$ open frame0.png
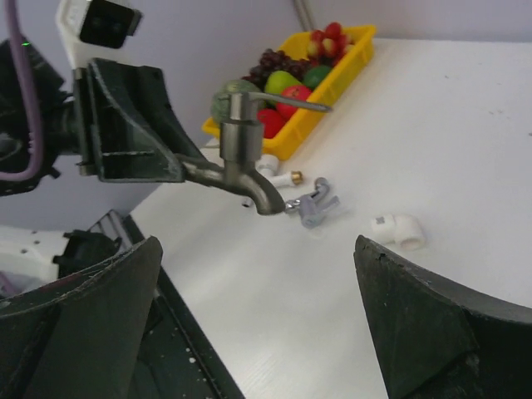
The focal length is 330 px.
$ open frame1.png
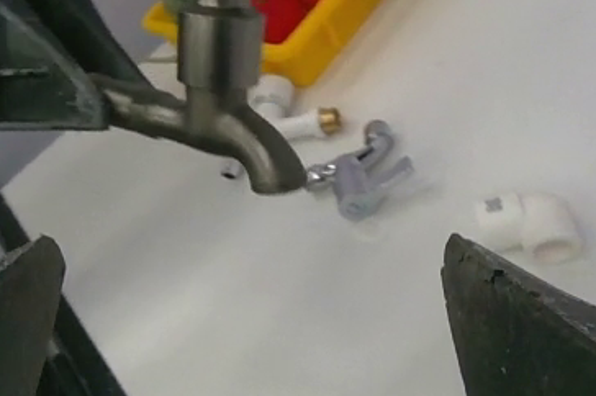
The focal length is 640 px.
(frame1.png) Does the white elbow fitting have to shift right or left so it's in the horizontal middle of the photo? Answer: left
